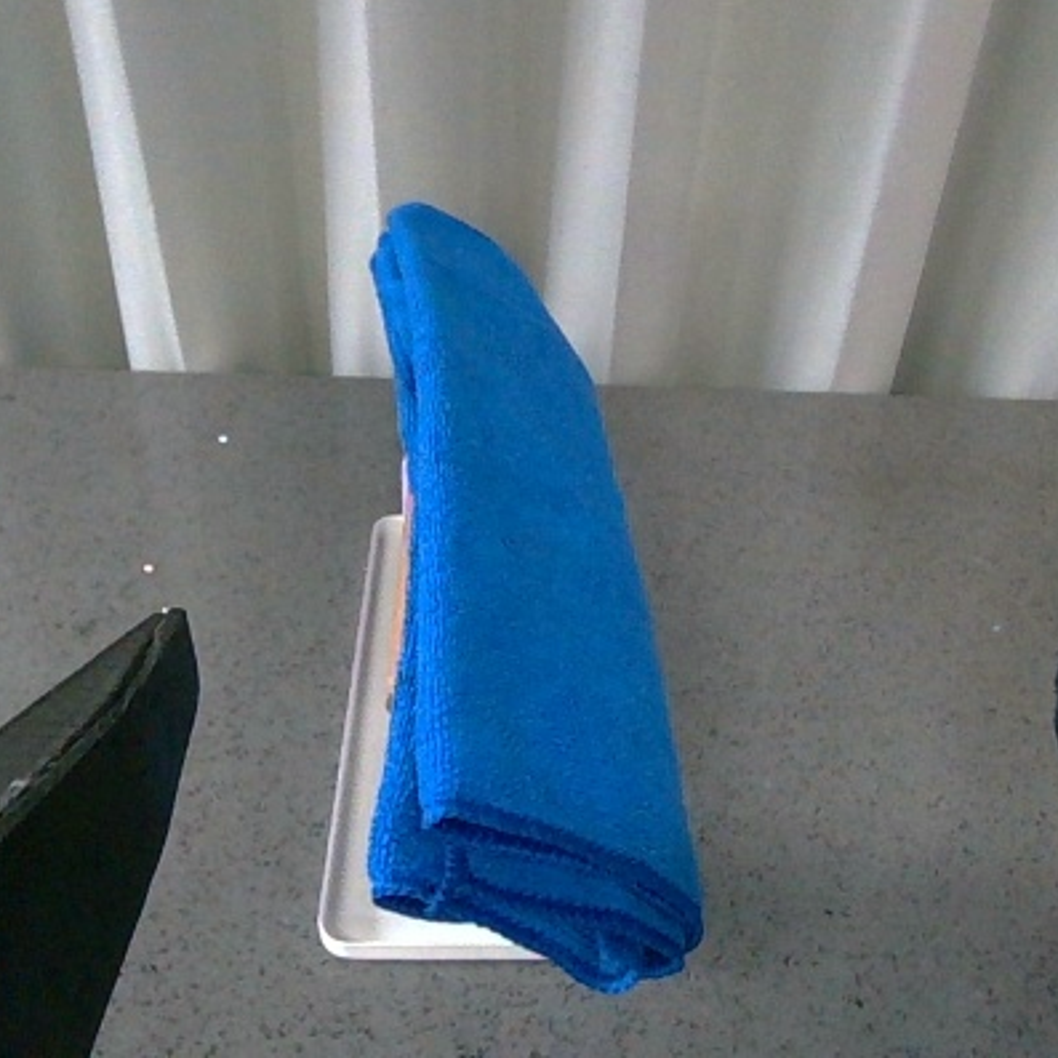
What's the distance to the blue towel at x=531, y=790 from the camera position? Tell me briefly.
Approximately 274 millimeters.
